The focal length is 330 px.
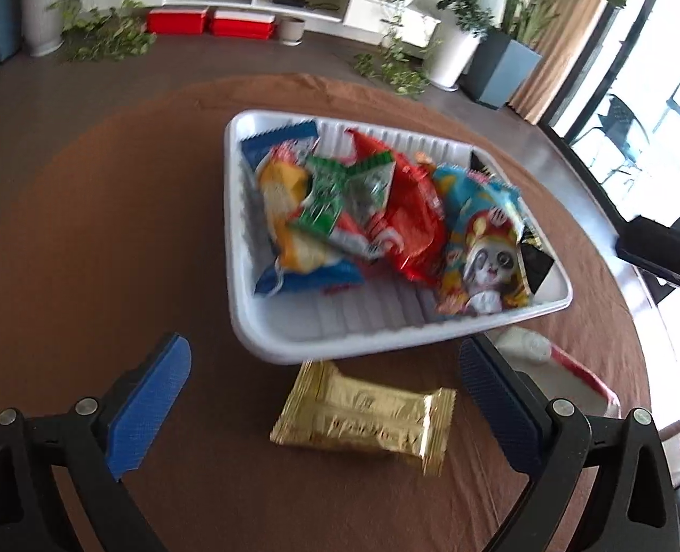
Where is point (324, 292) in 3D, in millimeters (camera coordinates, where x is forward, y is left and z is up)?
(199, 9, -10)

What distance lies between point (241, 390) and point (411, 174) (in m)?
0.166

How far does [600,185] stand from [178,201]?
3145 mm

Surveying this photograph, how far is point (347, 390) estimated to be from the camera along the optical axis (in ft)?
0.522

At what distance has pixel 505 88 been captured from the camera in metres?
2.132

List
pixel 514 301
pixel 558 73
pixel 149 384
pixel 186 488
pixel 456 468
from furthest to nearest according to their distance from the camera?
1. pixel 558 73
2. pixel 514 301
3. pixel 456 468
4. pixel 186 488
5. pixel 149 384

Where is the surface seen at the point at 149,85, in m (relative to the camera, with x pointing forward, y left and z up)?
(1.123, 0.868, 0.846)

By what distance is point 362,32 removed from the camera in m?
1.941

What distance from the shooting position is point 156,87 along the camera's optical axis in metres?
1.128

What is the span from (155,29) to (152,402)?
97.19 inches

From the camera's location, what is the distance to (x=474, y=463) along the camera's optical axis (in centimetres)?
16.8

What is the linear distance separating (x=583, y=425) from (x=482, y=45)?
281.7 cm

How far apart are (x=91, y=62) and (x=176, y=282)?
195.7 centimetres

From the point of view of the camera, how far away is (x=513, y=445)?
66mm

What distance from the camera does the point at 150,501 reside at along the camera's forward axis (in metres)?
0.110

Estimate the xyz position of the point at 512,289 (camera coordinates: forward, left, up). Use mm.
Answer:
(206, -119, -12)

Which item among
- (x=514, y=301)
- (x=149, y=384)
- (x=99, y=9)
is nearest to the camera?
(x=149, y=384)

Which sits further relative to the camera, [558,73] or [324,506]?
[558,73]

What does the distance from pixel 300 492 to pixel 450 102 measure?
8.032ft

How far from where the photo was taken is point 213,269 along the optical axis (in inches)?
7.45

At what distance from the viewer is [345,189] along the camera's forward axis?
20.3cm

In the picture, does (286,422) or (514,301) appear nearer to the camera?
(286,422)
